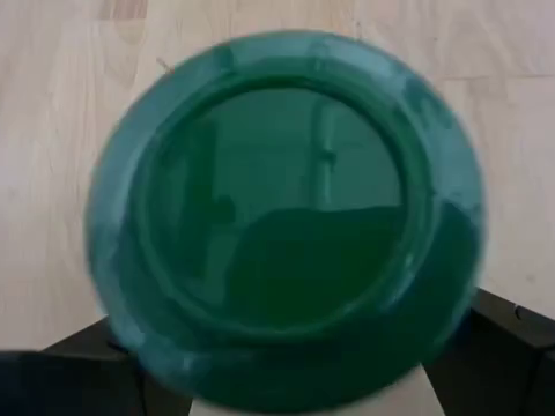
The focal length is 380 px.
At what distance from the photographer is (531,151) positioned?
15.5 centimetres

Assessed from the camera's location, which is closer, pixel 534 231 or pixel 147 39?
pixel 534 231

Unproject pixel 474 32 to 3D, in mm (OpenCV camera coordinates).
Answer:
(91, -81, 174)

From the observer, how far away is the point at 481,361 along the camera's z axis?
0.234ft

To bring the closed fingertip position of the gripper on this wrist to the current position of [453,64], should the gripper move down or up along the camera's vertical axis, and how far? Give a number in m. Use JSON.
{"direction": "up", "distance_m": 0.084}

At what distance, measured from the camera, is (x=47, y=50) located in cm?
19.3

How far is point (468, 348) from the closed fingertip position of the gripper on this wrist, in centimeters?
4.7

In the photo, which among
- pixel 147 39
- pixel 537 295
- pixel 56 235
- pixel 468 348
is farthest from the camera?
pixel 147 39

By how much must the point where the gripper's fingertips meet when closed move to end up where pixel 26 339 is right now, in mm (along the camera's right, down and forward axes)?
(-112, 35, 40)

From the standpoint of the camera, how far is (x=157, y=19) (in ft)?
0.632

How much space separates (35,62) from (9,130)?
0.040 metres

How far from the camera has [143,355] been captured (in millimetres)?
60

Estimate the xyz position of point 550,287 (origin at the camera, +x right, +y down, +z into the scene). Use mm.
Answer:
(101, 29, 139)

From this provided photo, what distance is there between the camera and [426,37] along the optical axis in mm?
175

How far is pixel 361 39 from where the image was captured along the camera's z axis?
178mm

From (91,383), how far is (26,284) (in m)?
0.140

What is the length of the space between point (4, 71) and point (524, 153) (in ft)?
0.834

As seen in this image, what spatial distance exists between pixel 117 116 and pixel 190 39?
5.3 cm

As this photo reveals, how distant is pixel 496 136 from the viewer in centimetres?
15.8

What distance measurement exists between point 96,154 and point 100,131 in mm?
12

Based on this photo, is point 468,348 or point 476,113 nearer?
point 468,348

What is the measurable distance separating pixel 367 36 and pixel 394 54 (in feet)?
0.054

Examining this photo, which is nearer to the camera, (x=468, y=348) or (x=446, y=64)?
(x=468, y=348)

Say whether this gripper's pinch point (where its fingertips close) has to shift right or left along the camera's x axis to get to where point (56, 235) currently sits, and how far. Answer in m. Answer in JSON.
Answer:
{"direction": "left", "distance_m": 0.106}

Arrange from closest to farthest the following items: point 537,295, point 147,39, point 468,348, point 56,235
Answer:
point 468,348 < point 537,295 < point 56,235 < point 147,39

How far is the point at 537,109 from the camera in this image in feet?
0.526

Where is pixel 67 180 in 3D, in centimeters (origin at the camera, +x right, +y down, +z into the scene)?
(-9.7, -1.3, 16.9)
